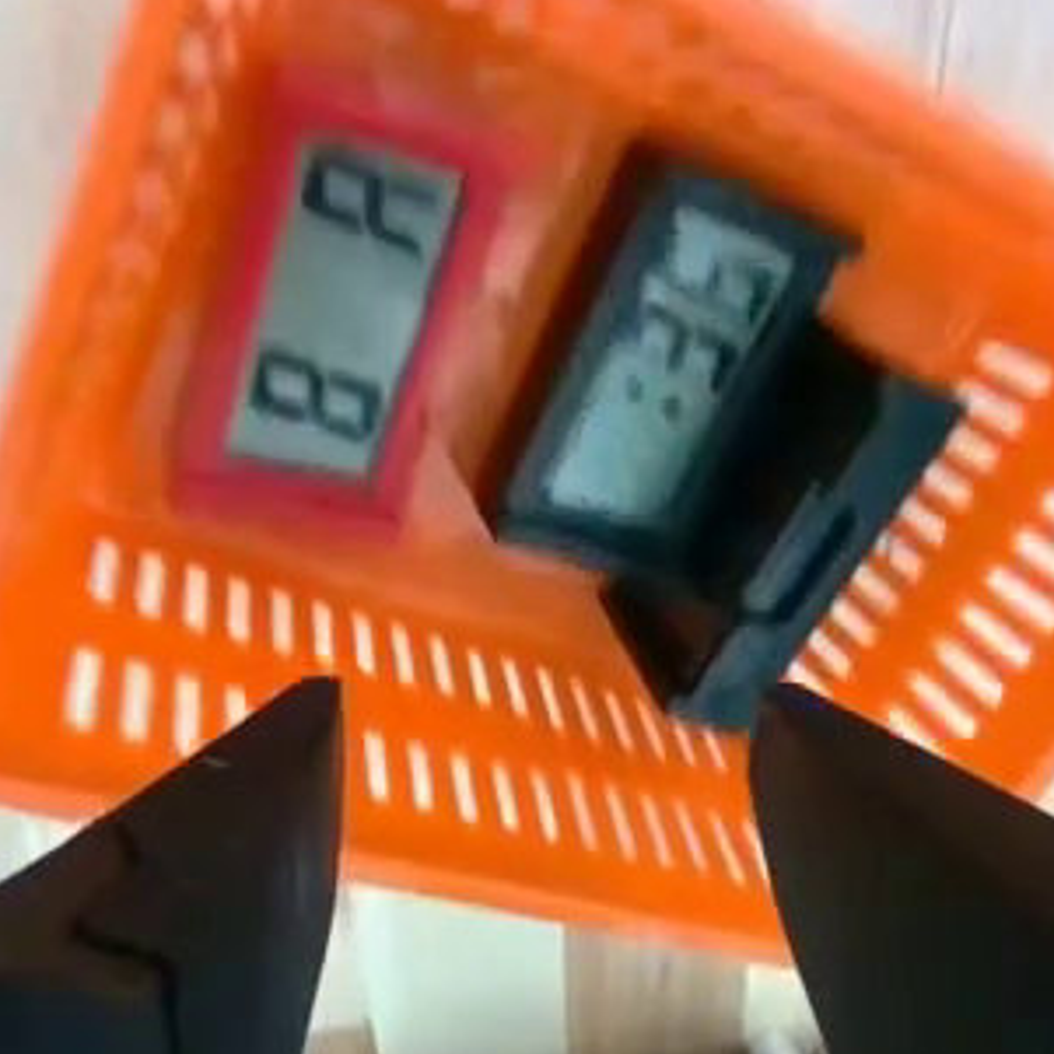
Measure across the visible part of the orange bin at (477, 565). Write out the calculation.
True size: about 11.6 cm
Edges: (517, 911), (804, 22)
Size in pixels = sqrt((804 - 517)^2 + (911 - 22)^2) = 934 px
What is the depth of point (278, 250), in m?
0.152
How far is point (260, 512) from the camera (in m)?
0.175
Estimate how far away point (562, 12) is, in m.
0.132
